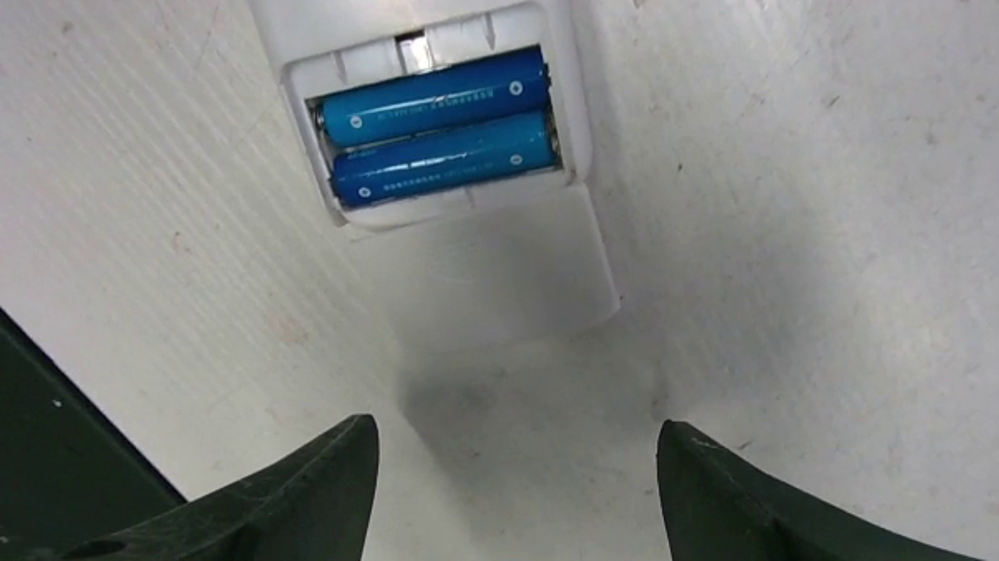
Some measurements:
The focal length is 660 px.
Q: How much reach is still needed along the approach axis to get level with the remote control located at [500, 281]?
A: 2.1 cm
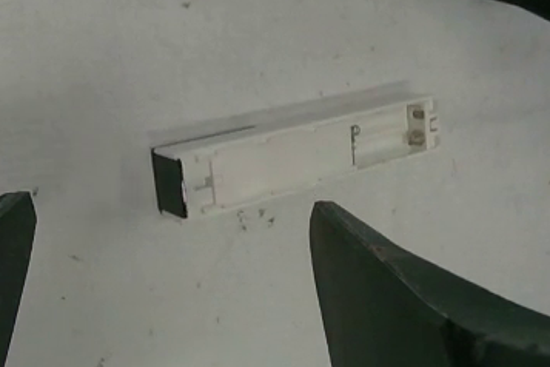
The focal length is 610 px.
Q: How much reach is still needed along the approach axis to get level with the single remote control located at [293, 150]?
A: 8.0 cm
